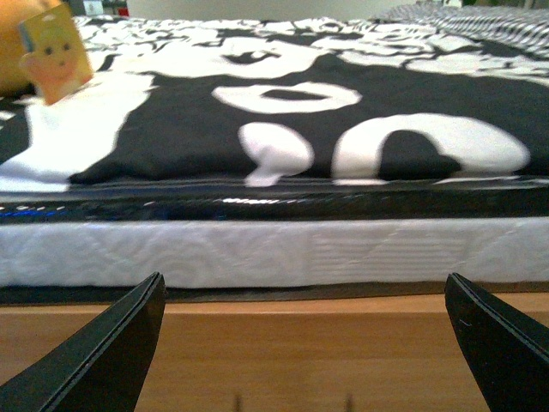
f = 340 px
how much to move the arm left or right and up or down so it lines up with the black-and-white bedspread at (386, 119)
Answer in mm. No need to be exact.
72 millimeters right / 3 millimeters up

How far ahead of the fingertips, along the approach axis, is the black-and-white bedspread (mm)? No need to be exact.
roughly 169 millimeters

